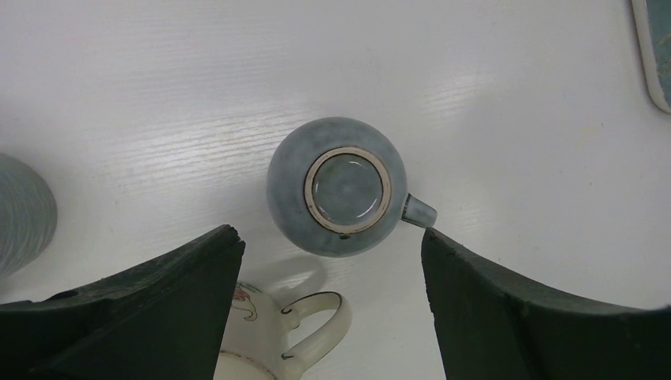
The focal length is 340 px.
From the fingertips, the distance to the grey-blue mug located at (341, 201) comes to 6.0 cm.
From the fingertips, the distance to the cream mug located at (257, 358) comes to 8.8 cm.
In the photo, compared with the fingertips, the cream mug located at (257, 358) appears lower.
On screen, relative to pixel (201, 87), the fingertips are lower.
